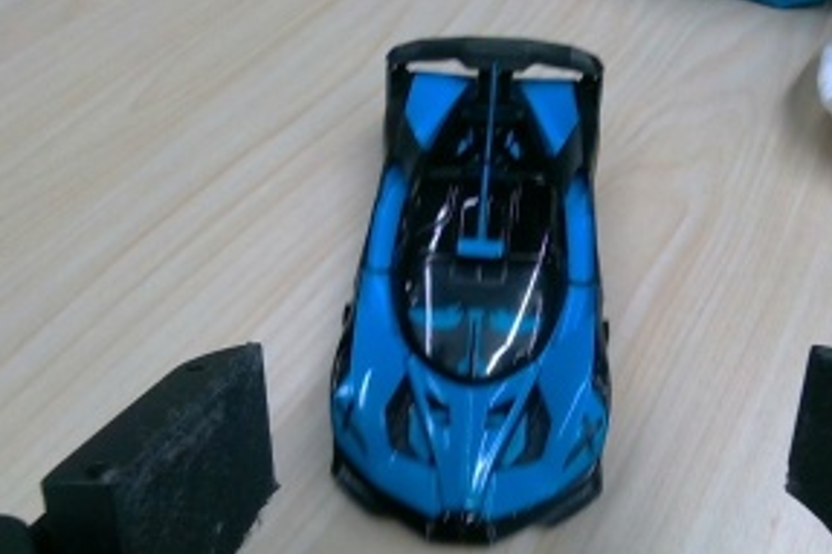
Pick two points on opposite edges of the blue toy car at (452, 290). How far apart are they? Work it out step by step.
True size ≈ 6.2 cm
Edges: (358, 290), (598, 290)
Size in the image = 598 - 358 = 240 px
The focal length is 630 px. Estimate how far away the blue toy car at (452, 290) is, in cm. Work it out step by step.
Distance from the camera = focal length * true size / size in the image = 630 * 6.2 / 240 = 16.3 cm
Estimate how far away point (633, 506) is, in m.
0.158
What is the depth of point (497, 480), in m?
0.144
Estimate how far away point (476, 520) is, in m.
0.143
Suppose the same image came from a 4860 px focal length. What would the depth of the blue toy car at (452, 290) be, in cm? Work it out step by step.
Distance from the camera = focal length * true size / size in the image = 4860 * 6.2 / 240 = 125.5 cm
